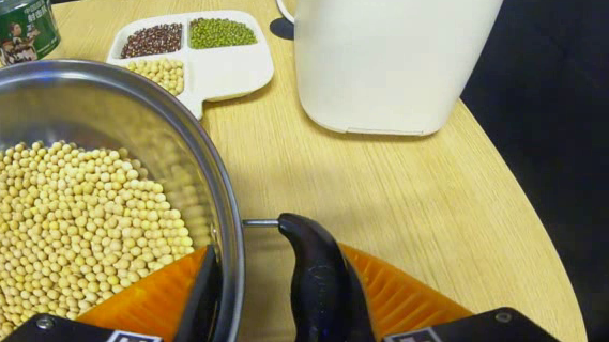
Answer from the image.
> quick check: pixel (522, 51) or the white appliance near (390, 17) closer to cam?
white appliance near (390, 17)
> How far does the camera sit from pixel (36, 26)? Measure in cm. Digits only.
18.2
> Work out how far pixel (112, 28) is from the camera's viewpoint. Measure in cm. Digits only.
33.9
> I need to know which of pixel (417, 337) and pixel (346, 120) is farther from the camera.
pixel (346, 120)
> pixel (195, 30) vs pixel (427, 3), which is further away
pixel (195, 30)
> distance from pixel (417, 337) to pixel (195, 30)? Measure in cm. Digits only.
35.4
